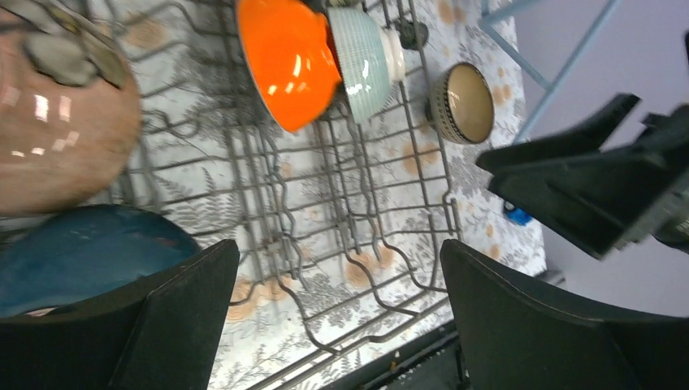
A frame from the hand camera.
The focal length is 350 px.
distance from camera to the surface at (x=269, y=363) (m) ... 0.327
the surface at (x=592, y=341) to the surface at (x=261, y=110) straight line (m) ... 0.327
estimated 3D distance, the surface at (x=224, y=95) to the surface at (x=269, y=363) (m) ... 0.254
the surface at (x=185, y=141) camera distance (m) ... 0.296
the surface at (x=496, y=298) distance from lens (m) ... 0.097
the surface at (x=224, y=95) camera depth (m) ... 0.321
farthest of the surface at (x=592, y=341) and the surface at (x=387, y=56) ... surface at (x=387, y=56)
